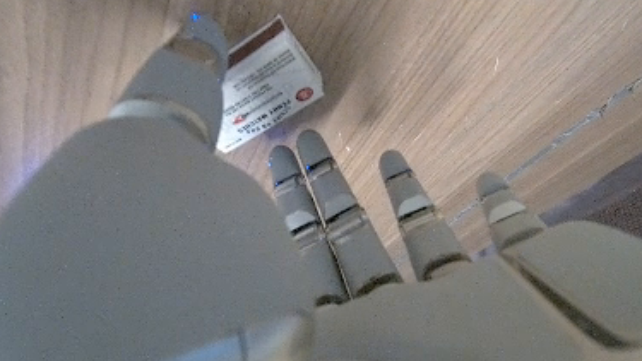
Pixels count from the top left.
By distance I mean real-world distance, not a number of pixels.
Q: Tell me the distance between point (386, 201) and point (35, 65). Tell me briefly.
A: Close to 25.7 centimeters.
Q: Measured from the camera, is the matchbox farther than point (622, 59)?
A: no
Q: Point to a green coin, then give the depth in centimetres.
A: There isn't a green coin in this view.
